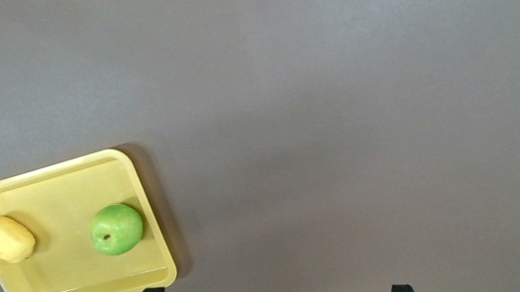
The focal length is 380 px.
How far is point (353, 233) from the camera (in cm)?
65.6
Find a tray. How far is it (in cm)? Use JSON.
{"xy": [56, 199], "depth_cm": 67.1}
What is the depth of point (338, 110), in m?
0.601
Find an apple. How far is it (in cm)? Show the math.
Pixel: (118, 224)
Endpoints: (117, 204), (117, 254)
Size in pixels = 254 − 204 = 50 px
Physical size ≈ 8.1 cm
Distance from the camera = focal length × physical size ÷ size in pixels = 380 × 8.1 ÷ 50 = 61.6 cm
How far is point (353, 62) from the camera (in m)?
0.580
